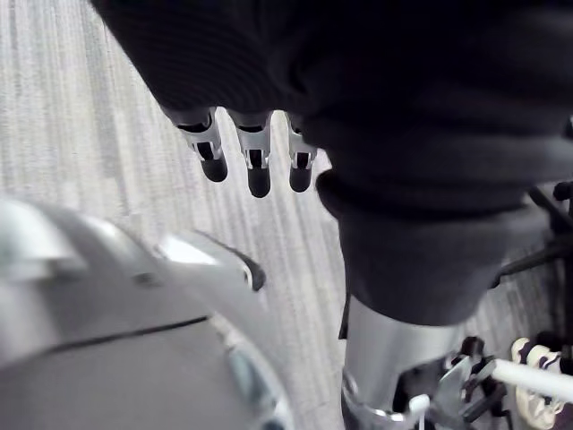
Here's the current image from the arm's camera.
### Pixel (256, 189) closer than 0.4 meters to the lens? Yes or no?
yes

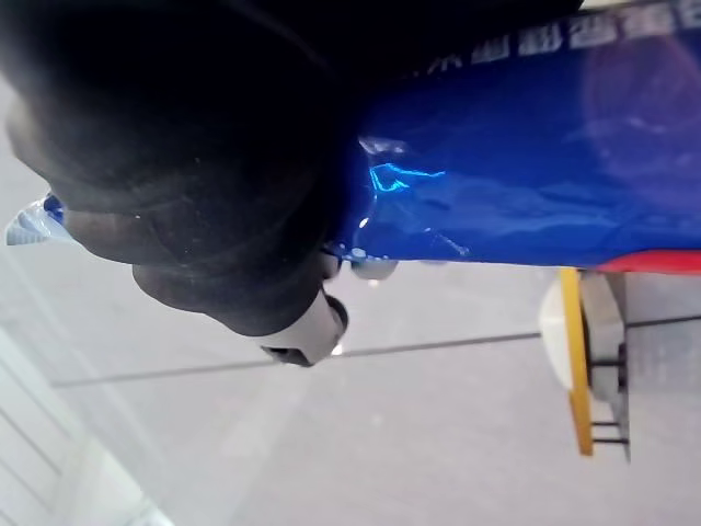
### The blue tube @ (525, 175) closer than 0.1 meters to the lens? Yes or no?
yes

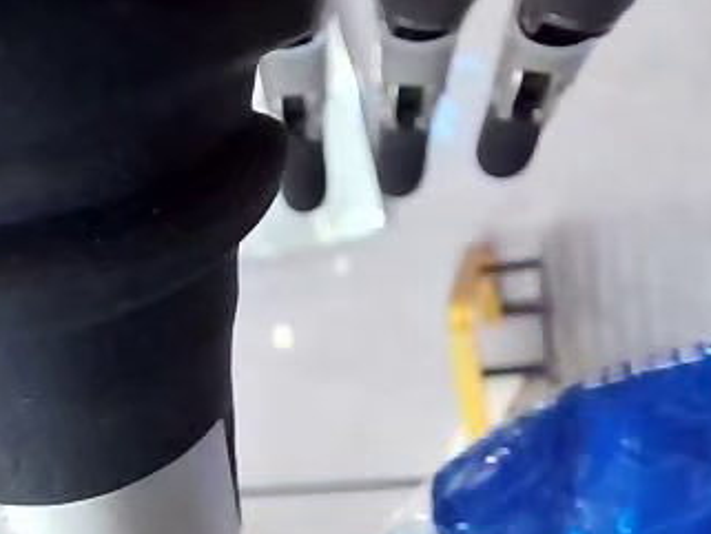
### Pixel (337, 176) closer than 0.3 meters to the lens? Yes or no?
no

